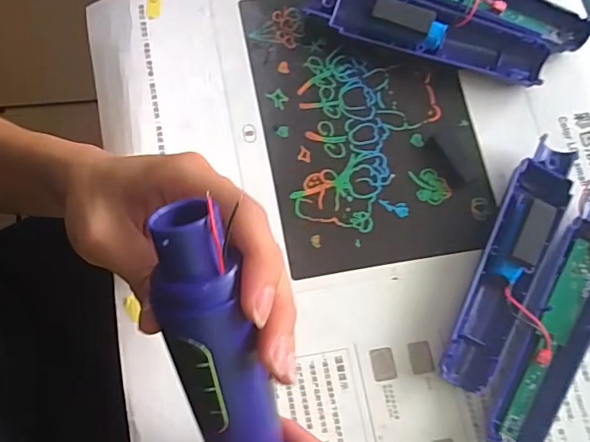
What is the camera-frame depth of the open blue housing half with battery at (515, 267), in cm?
30.7
